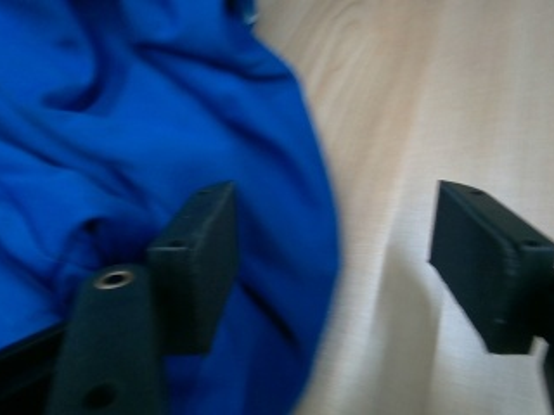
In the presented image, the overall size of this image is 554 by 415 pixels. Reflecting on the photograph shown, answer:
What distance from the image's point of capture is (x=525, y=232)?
0.227 ft

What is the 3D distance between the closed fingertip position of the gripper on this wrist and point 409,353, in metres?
0.051

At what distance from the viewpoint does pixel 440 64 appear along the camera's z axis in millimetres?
163

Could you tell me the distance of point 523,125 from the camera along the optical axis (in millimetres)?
144

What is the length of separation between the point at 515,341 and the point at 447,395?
0.048 m

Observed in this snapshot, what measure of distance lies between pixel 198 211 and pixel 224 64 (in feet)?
0.307

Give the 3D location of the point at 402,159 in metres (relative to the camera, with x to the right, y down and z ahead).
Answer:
(0.050, -0.019, 0.147)

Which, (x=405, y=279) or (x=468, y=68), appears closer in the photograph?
(x=405, y=279)

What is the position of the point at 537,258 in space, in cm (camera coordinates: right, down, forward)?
(4.7, 0.9, 6.4)

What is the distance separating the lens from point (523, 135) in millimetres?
142

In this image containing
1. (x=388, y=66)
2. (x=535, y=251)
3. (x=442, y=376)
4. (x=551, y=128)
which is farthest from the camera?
(x=388, y=66)

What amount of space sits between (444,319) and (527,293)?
5.7 cm

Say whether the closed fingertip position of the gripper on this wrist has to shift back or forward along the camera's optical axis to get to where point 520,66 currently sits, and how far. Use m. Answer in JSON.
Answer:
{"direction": "forward", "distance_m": 0.046}

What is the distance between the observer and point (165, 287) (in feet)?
0.236

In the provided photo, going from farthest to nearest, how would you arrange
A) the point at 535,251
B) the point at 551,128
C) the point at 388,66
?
the point at 388,66, the point at 551,128, the point at 535,251

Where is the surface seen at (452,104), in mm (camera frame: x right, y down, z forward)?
(74, -44, 153)

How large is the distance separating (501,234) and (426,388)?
0.215 feet

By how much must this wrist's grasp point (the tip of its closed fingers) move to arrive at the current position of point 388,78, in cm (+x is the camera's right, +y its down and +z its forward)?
(3.1, -6.0, 5.4)

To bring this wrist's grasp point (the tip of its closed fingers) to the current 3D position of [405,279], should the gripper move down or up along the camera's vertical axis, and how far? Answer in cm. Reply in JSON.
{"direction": "down", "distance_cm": 2.3}

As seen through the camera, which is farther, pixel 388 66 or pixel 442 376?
pixel 388 66

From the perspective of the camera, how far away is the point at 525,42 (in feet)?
0.531

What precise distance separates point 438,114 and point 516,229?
9.5cm

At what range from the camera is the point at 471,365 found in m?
0.113

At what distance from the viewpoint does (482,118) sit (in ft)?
0.486

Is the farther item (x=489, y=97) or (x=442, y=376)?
(x=489, y=97)

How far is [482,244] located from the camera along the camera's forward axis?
0.075 m
